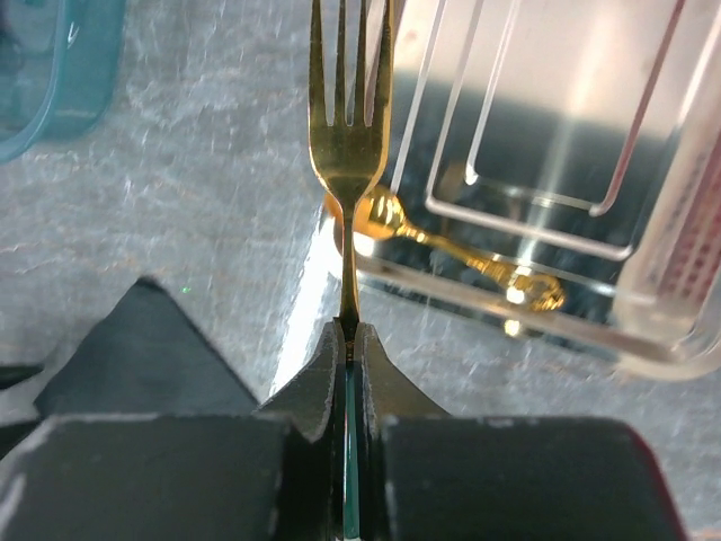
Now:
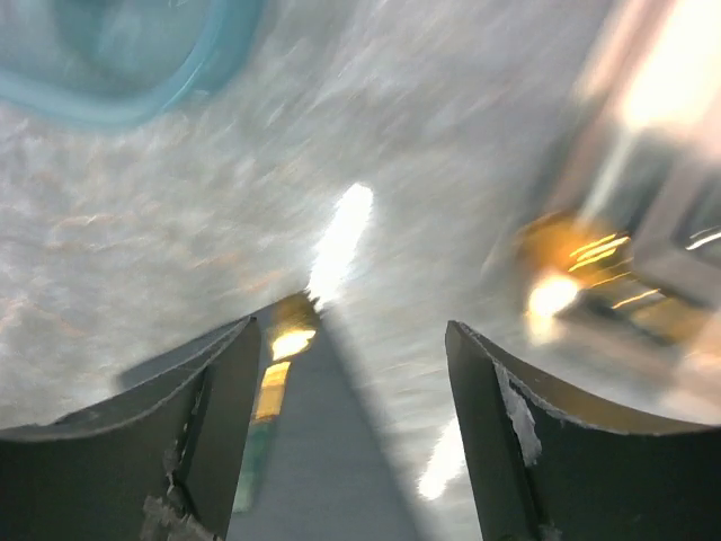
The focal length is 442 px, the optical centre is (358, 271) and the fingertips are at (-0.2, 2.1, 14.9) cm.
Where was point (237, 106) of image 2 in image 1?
[114, 137]
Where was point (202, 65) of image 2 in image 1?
[49, 113]
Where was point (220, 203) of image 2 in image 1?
[111, 220]
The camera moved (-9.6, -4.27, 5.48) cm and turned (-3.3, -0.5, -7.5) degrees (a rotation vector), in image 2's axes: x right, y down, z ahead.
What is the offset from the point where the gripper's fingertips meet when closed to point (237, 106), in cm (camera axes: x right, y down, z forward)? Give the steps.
Same point in image 1: (114, 137)
Lens distortion: small
With the camera's turn undone = (114, 137) rotated by (3.3, 0.5, 7.5) degrees = (135, 78)
Parallax in x = 135 - 237 = -102 px
Pixels from centre = 135 - 358 = -223 px
Depth = (focal length * move right - pixels from centre * move ahead) / parallax = (442 * (-9.6) - (-223) * 5.48) / (-102) = (-4243.2 - (-1222.04)) / (-102) = -3021.16 / (-102) = 29.6 cm
Right of the camera = (x - centre x) * depth / focal length = (237 - 358) * 29.6 / 442 = -8.1 cm
Down from the camera = (y - centre y) * depth / focal length = (106 - 271) * 29.6 / 442 = -11.0 cm
Offset = (right, down, depth) - fingertips = (-8.1, -11.0, 29.6) - (-0.2, 2.1, 14.9) = (-7.9, -13.1, 14.7) cm
Between the fingers? no
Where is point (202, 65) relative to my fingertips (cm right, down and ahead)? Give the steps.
Same point in image 1: (49, 113)
Lens distortion: small
With the camera's turn undone = (49, 113) rotated by (3.3, 0.5, 7.5) degrees = (72, 45)
Parallax in x = 72 - 202 = -130 px
Pixels from centre = 72 - 358 = -286 px
Depth = (focal length * move right - pixels from centre * move ahead) / parallax = (442 * (-9.6) - (-286) * 5.48) / (-130) = (-4243.2 - (-1567.28)) / (-130) = -2675.92 / (-130) = 20.6 cm
Right of the camera = (x - centre x) * depth / focal length = (202 - 358) * 20.6 / 442 = -7.3 cm
Down from the camera = (y - centre y) * depth / focal length = (65 - 271) * 20.6 / 442 = -9.6 cm
Offset = (right, down, depth) - fingertips = (-7.3, -9.6, 20.6) - (-0.2, 2.1, 14.9) = (-7.1, -11.7, 5.7) cm
Between the fingers? no
